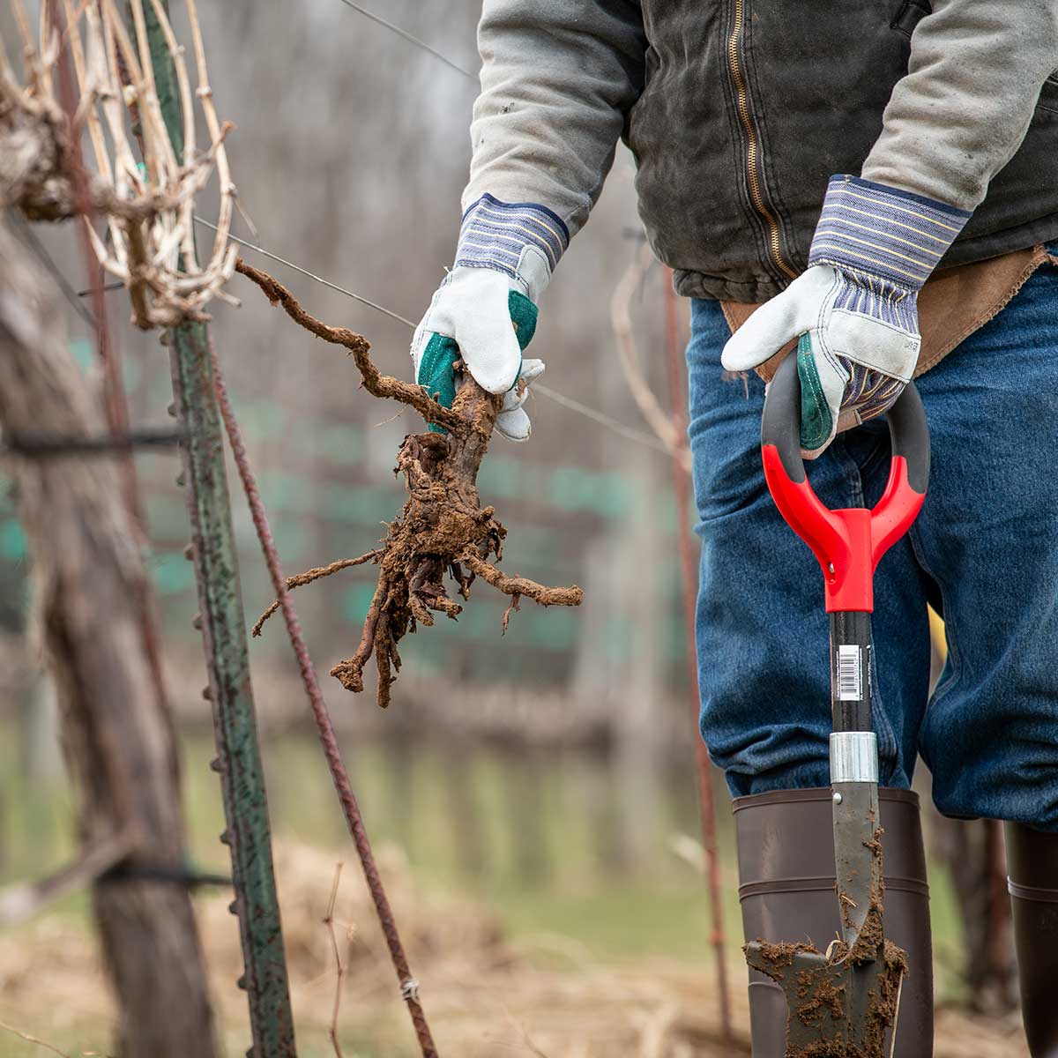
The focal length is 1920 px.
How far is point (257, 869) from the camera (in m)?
1.619
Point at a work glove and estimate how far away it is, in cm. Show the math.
Location: (852, 305)
Edges: (800, 450), (905, 192)
Size in pixels = √((905 − 800)² + (450 − 192)²) = 279 px
Actual size ≈ 22.0 cm
Distance = focal length × actual size / size in pixels = 1920 × 22.0 / 279 = 151.4 cm
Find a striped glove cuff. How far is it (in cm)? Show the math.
Location: (882, 234)
Edges: (819, 226), (954, 240)
Size in pixels = √((954 − 819)² + (240 − 226)²) = 136 px
Actual size ≈ 10.8 cm
Distance = focal length × actual size / size in pixels = 1920 × 10.8 / 136 = 152.5 cm
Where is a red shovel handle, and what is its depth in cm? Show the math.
Location: (845, 527)
Edges: (793, 353), (873, 607)
Size in pixels = √((873 − 793)² + (607 − 353)²) = 266 px
Actual size ≈ 21.0 cm
Distance = focal length × actual size / size in pixels = 1920 × 21.0 / 266 = 151.6 cm
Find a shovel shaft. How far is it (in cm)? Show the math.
Location: (851, 670)
Edges: (850, 610), (851, 730)
Size in pixels = √((851 − 850)² + (730 − 610)²) = 120 px
Actual size ≈ 9.4 cm
Distance = focal length × actual size / size in pixels = 1920 × 9.4 / 120 = 150.4 cm
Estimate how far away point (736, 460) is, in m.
1.686
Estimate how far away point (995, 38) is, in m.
1.493
